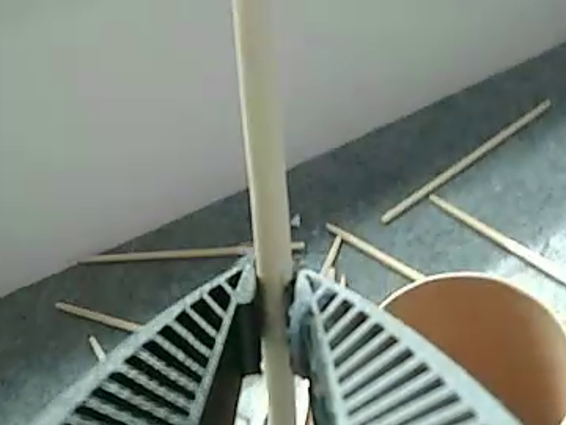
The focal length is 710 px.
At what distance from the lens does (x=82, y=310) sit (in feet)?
1.751

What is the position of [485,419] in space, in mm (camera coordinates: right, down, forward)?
(26, 26, 92)

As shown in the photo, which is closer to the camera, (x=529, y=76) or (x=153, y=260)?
(x=153, y=260)

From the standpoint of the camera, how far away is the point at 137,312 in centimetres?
52.3

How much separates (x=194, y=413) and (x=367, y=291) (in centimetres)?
40.3

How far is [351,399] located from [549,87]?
586 mm

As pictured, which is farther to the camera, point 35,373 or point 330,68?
point 330,68

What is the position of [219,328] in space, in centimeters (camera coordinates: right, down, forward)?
(-1.1, 1.9, 12.0)

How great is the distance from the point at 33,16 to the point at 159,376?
434 mm

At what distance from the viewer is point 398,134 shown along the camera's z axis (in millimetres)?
616

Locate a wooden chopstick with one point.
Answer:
(252,79)

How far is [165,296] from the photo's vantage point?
20.84 inches

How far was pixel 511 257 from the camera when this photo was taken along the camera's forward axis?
49.0cm

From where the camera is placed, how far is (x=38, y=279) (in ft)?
1.954

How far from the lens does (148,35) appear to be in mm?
520

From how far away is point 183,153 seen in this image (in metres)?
0.587

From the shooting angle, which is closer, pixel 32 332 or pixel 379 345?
pixel 379 345

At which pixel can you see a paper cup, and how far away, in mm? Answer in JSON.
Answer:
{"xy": [492, 339], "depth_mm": 276}

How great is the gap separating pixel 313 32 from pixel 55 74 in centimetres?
20.4
